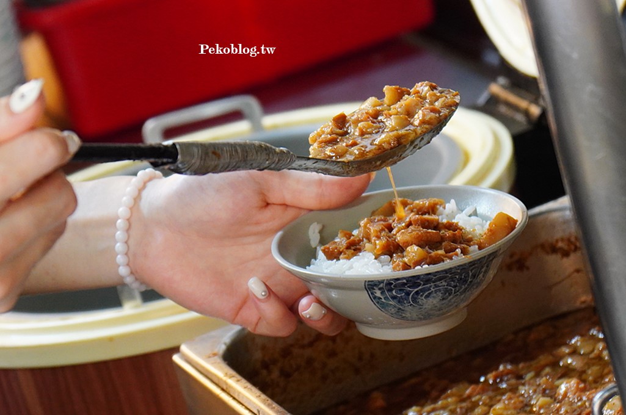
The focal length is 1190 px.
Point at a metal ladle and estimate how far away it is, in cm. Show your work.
Location: (244, 154)
Endpoints: (75, 157), (438, 132)
Apparent span = √((438 − 75)² + (157 − 132)²) = 364 px
True span ≈ 15.0 cm
Distance from the camera = focal length × true span ÷ apparent span = 1190 × 15.0 ÷ 364 = 49.0 cm
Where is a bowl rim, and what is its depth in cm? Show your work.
Location: (406, 272)
Endpoints: (278, 263), (526, 218)
Apparent span = √((526 − 278)² + (263 − 218)²) = 252 px
True span ≈ 11.4 cm
Distance from the camera = focal length × true span ÷ apparent span = 1190 × 11.4 ÷ 252 = 53.8 cm
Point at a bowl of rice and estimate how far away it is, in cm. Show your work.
Location: (403, 256)
Endpoints: (281, 265), (523, 227)
Apparent span = √((523 − 281)² + (265 − 227)²) = 245 px
True span ≈ 11.7 cm
Distance from the camera = focal length × true span ÷ apparent span = 1190 × 11.7 ÷ 245 = 56.8 cm
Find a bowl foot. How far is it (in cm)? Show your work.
Location: (415, 329)
Endpoints: (358, 331), (464, 319)
Apparent span = √((464 − 358)² + (331 − 319)²) = 107 px
True span ≈ 5.1 cm
Distance from the camera = focal length × true span ÷ apparent span = 1190 × 5.1 ÷ 107 = 56.7 cm
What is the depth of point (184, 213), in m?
0.681
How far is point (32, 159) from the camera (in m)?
0.478
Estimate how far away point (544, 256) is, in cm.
64.7
